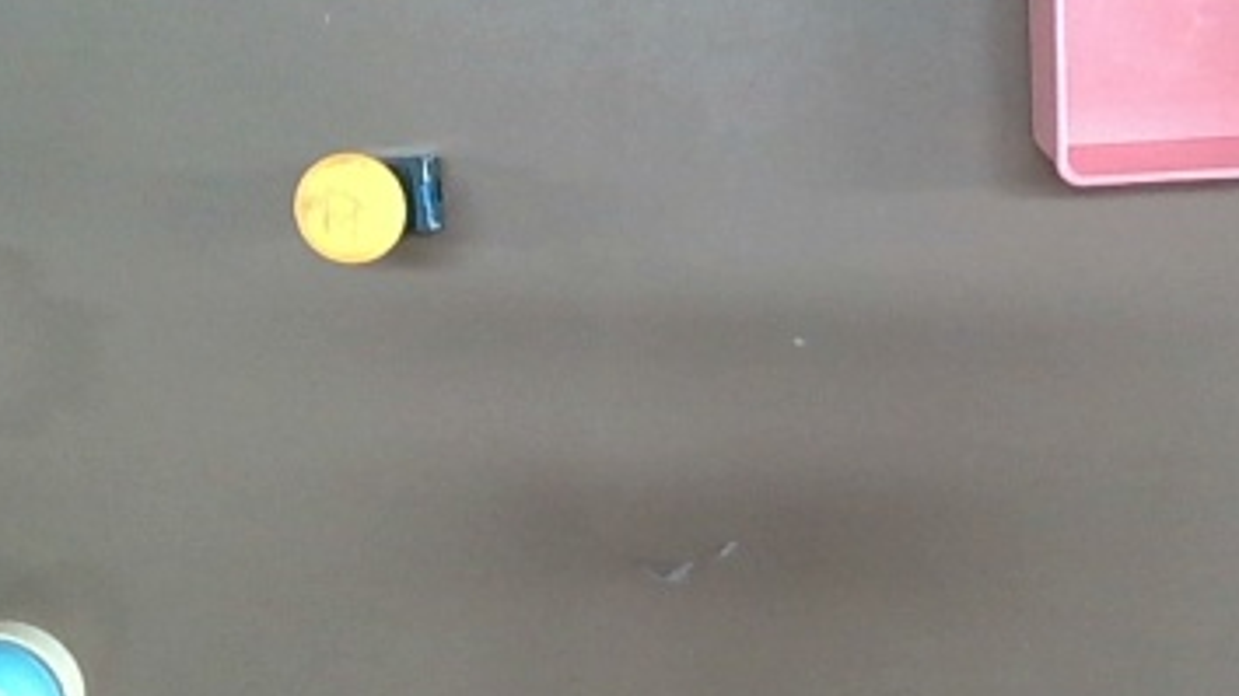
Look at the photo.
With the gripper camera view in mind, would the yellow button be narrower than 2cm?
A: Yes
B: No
B
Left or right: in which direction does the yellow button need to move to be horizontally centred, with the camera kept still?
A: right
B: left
A
